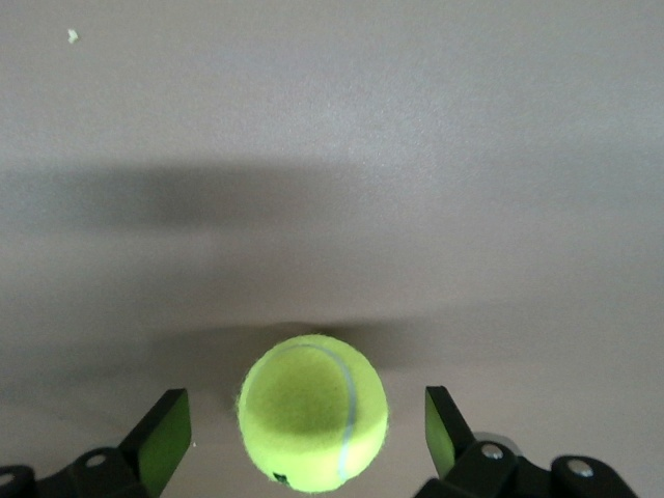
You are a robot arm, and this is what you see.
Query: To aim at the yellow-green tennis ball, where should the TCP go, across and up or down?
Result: Right by 0.002 m / down by 0.001 m
